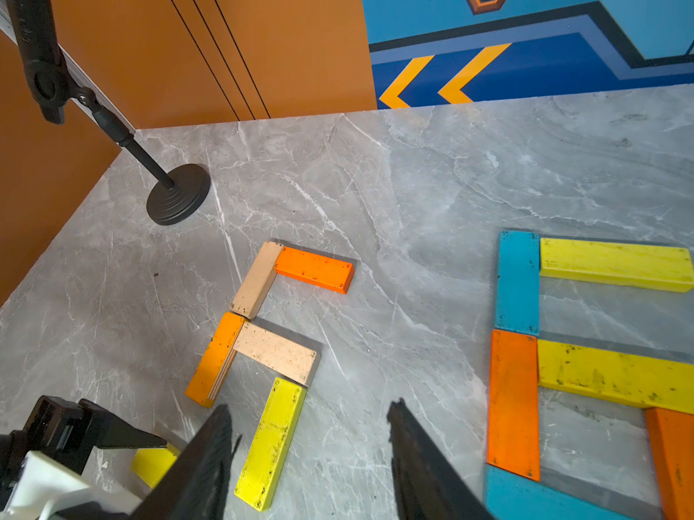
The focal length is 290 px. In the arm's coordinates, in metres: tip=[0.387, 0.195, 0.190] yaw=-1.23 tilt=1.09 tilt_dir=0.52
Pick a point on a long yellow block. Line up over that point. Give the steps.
Long yellow block: pixel (255, 490)
Where the gripper would land: (384, 448)
Error right in the image ≈ -0.104 m
Error up in the image ≈ -0.027 m
Image right, in the arm's axes = (cos(yaw), sin(yaw)) = (cos(-1.23), sin(-1.23)) = (0.334, -0.942)
Image up, in the arm's axes = (-sin(yaw), cos(yaw)) = (0.942, 0.334)
Move = error right × image right + error up × image up = -0.104 × (0.334, -0.942) + (-0.027) × (0.942, 0.334) = (-0.060, 0.089) m
New position = tip + move = (0.387, 0.195) + (-0.060, 0.089) = (0.327, 0.284) m
Length of the move = √((-0.060)² + 0.089²) = 0.107 m
Lined up before the move (within 0.02 m)? 0.107 ≥ 0.02, so no
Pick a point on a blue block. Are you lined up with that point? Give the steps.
Blue block: pixel (518, 284)
Where the gripper would land: (384, 448)
Error right in the image ≈ 0.128 m
Error up in the image ≈ 0.106 m
Image right, in the arm's axes = (cos(yaw), sin(yaw)) = (cos(-1.23), sin(-1.23)) = (0.334, -0.942)
Image up, in the arm's axes = (-sin(yaw), cos(yaw)) = (0.942, 0.334)
Move = error right × image right + error up × image up = 0.128 × (0.334, -0.942) + 0.106 × (0.942, 0.334) = (0.143, -0.085) m
New position = tip + move = (0.387, 0.195) + (0.143, -0.085) = (0.530, 0.110) m
Length of the move = √(0.143² + (-0.085)²) = 0.166 m
Lined up (within 0.02 m)? 0.166 ≥ 0.02, so no
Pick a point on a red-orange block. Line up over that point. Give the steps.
Red-orange block: pixel (512, 410)
Where the gripper would land: (384, 448)
Error right in the image ≈ 0.094 m
Error up in the image ≈ 0.020 m
Image right, in the arm's axes = (cos(yaw), sin(yaw)) = (cos(-1.23), sin(-1.23)) = (0.334, -0.942)
Image up, in the arm's axes = (-sin(yaw), cos(yaw)) = (0.942, 0.334)
Move = error right × image right + error up × image up = 0.094 × (0.334, -0.942) + 0.020 × (0.942, 0.334) = (0.050, -0.082) m
New position = tip + move = (0.387, 0.195) + (0.050, -0.082) = (0.437, 0.113) m
Length of the move = √(0.050² + (-0.082)²) = 0.096 m
Lined up before the move (within 0.02 m)? 0.096 ≥ 0.02, so no
